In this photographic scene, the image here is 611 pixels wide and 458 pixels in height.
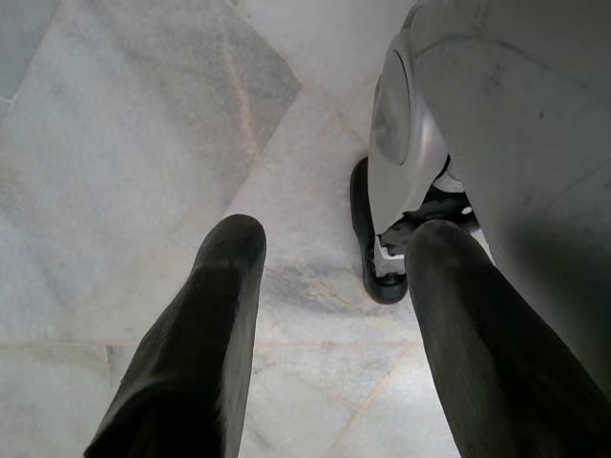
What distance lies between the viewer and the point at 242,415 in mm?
75

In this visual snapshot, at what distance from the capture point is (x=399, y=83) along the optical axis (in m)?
0.20

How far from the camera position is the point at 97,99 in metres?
0.53

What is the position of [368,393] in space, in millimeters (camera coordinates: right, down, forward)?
(89, 241, 574)

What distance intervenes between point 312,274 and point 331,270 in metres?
0.03

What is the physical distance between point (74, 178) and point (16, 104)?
12.6 cm

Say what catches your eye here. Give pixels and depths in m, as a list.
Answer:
- marble floor (124,124): 0.533 m

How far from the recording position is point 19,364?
23.55 inches

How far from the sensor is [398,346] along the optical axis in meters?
0.56

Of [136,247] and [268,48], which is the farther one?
[136,247]

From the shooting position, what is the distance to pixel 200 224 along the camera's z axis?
0.55 meters

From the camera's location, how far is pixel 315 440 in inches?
23.27

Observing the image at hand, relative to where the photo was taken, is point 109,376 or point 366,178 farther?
point 109,376

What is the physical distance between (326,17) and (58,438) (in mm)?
748

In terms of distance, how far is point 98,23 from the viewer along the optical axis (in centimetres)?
51.2

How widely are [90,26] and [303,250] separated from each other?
0.42m

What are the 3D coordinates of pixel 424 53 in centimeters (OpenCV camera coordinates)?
(4.3, -6.6, 14.2)
